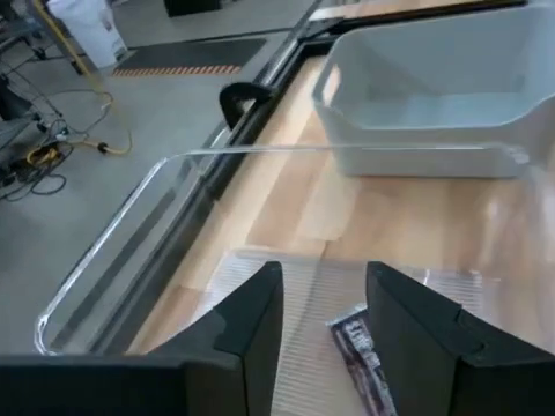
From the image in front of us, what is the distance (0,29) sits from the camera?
12.390ft

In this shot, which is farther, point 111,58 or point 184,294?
point 111,58

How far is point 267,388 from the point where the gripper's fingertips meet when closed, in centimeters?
3.9

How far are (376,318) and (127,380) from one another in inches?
2.78

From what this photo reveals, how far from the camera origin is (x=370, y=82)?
407 mm

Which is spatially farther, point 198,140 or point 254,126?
point 198,140

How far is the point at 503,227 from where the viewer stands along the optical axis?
26.8cm

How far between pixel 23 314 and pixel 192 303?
1.66m

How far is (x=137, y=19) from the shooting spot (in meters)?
4.34

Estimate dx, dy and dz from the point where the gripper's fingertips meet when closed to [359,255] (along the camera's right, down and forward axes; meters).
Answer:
(0.049, 0.017, 0.180)

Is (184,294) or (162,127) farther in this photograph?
(162,127)

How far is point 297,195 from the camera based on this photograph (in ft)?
1.17

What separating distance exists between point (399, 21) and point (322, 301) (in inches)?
17.11

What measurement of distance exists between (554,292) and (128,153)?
233.7 centimetres

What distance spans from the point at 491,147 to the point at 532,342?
0.14 meters

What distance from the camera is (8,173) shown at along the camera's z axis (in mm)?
2545

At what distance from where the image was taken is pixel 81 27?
3198mm

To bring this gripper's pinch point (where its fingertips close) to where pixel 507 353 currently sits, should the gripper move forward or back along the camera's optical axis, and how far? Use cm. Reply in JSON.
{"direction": "back", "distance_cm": 5.3}

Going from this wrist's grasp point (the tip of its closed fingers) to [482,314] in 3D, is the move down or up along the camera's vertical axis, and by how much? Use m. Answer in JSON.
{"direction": "down", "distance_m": 0.047}

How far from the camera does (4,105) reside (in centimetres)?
292.0

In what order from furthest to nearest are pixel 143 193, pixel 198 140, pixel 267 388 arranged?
1. pixel 198 140
2. pixel 143 193
3. pixel 267 388

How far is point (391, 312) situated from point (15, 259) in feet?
7.30

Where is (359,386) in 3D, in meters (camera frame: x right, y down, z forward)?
(0.047, 0.103, 0.213)

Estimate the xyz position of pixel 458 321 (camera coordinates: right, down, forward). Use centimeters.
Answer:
(3.3, 2.1, 6.7)

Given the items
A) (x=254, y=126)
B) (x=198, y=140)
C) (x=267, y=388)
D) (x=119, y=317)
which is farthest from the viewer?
(x=198, y=140)

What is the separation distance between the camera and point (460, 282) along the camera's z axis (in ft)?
0.81

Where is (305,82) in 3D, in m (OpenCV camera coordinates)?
(0.038, -0.167, 0.498)
